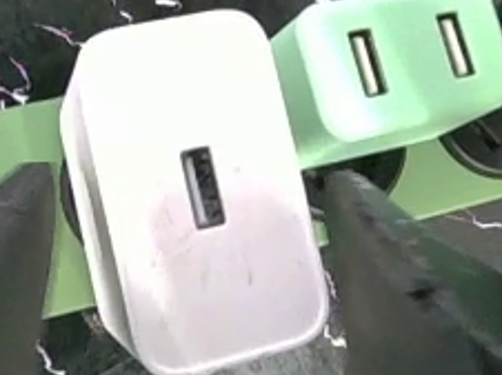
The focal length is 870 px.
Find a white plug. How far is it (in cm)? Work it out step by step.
Pixel: (196, 200)
Endpoints: (148, 22), (228, 364)
Size in the image = sqrt((228 - 148)^2 + (364 - 22)^2) = 351 px
True size: about 5.2 cm
Distance = focal length * true size / size in the image = 870 * 5.2 / 351 = 12.9 cm
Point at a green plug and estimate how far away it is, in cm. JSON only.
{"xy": [400, 67], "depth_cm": 15.4}
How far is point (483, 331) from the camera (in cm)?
7.8
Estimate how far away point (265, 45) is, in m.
0.139
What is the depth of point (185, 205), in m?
0.129
